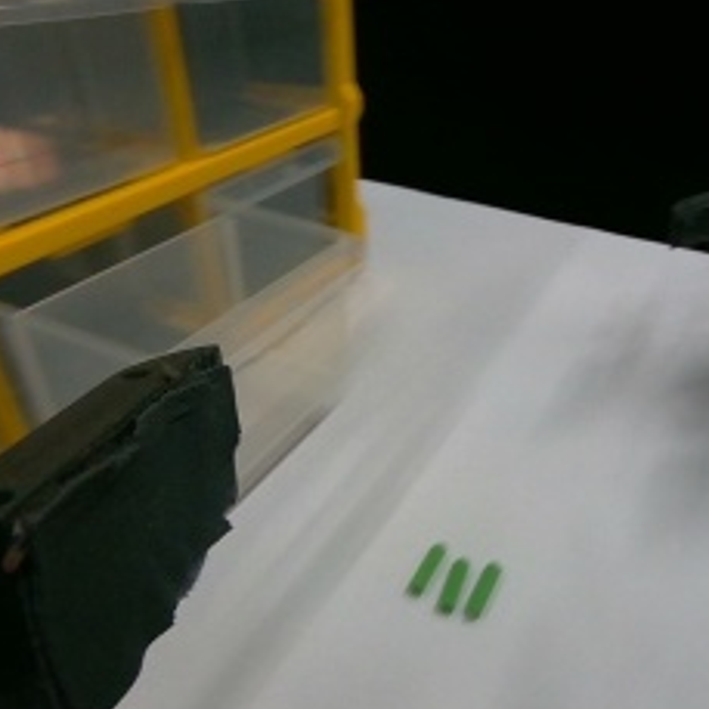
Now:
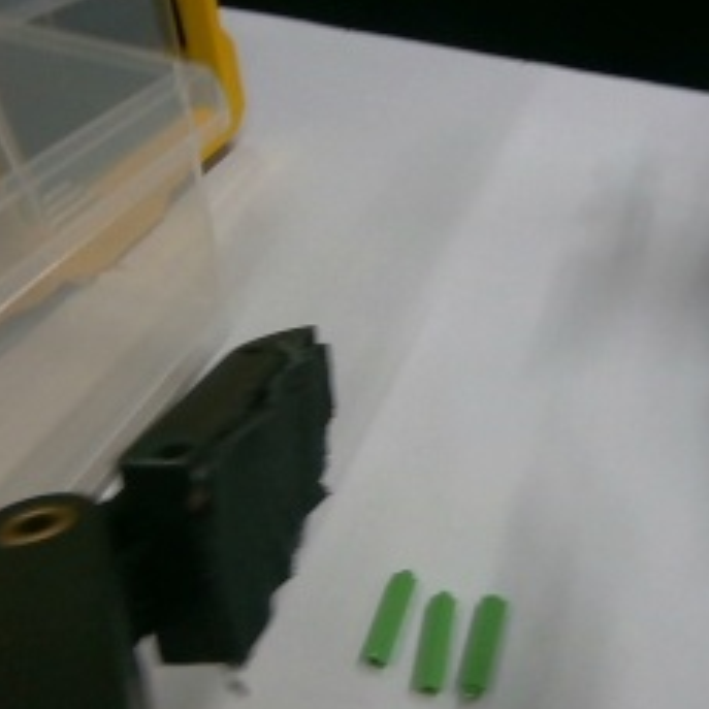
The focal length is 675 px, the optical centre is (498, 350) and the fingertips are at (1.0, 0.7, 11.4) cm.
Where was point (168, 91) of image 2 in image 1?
[336, 251]
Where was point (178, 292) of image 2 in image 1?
[318, 365]
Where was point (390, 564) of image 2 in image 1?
[433, 537]
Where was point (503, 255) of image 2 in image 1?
[533, 359]
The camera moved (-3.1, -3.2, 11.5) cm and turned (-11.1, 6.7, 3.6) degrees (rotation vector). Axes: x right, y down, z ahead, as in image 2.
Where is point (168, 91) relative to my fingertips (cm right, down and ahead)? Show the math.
In image 1: (336, 251)
Lens distortion: small
Corrected for the turn = (336, 251) rotated by (11.1, -6.7, -3.6) degrees = (228, 119)
Shift in x = 228 − 168 = 60 px
Pixels from centre = 228 − 498 = -270 px
Depth = (focal length × move right − pixels from centre × move ahead) ÷ shift = (675 × (-3.1) − (-270) × 11.5) ÷ 60 = (-2092.5 − (-3105)) ÷ 60 = 1012.5 ÷ 60 = 16.9 cm
Right of the camera = (x − centre x) × depth ÷ focal length = (168 − 498) × 16.9 ÷ 675 = -8.3 cm
Down from the camera = (y − centre y) × depth ÷ focal length = (91 − 350) × 16.9 ÷ 675 = -6.5 cm
Offset = (right, down, depth) − fingertips = (-8.3, -6.5, 16.9) − (1.0, 0.7, 11.4) = (-9.3, -7.2, 5.5) cm
Between the fingers? no
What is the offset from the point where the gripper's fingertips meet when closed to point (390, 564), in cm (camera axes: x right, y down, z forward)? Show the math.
In image 1: (433, 537)
Lens distortion: small
Corrected for the turn = (433, 537) rotated by (11.1, -6.7, -3.6) degrees = (363, 410)
Shift in y = 410 − 564 = -154 px
Pixels from centre = 410 − 350 = 60 px
Depth = (focal length × move down − pixels from centre × move ahead) ÷ shift = (675 × (-3.2) − 60 × 11.5) ÷ (-154) = (-2160 − 690) ÷ (-154) = -2850 ÷ (-154) = 18.5 cm
Right of the camera = (x − centre x) × depth ÷ focal length = (390 − 498) × 18.5 ÷ 675 = -3.0 cm
Down from the camera = (y − centre y) × depth ÷ focal length = (564 − 350) × 18.5 ÷ 675 = 5.9 cm
Offset = (right, down, depth) − fingertips = (-3.0, 5.9, 18.5) − (1.0, 0.7, 11.4) = (-4.0, 5.2, 7.1) cm
Between the fingers? no
